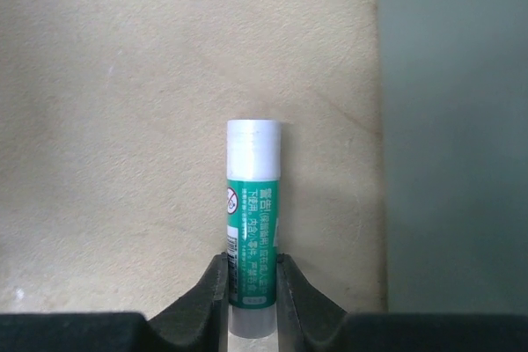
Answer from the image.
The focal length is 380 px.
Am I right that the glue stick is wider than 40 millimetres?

no

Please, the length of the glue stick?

76 millimetres

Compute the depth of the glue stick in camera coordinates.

130 millimetres

